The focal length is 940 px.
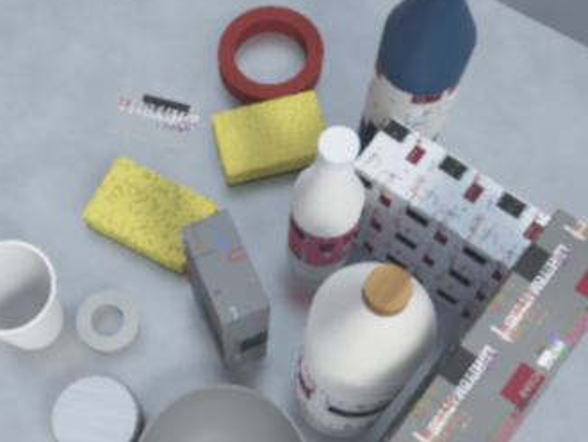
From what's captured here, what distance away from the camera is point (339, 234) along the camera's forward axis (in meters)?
0.81

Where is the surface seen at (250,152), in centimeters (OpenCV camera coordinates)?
(-4.4, -6.7, 93.3)

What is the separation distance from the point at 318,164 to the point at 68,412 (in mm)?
320

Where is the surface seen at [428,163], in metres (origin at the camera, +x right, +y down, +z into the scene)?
(0.110, -0.047, 0.805)

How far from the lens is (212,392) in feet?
2.71

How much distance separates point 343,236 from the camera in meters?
0.82

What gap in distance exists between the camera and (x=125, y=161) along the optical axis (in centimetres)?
92.3

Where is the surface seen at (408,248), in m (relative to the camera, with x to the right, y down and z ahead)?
(0.102, 0.026, 0.866)

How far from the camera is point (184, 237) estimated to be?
0.75m

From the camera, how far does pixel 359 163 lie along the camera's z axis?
802 mm

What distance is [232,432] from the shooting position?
0.85 meters

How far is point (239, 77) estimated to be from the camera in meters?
0.97

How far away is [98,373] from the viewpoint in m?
0.84
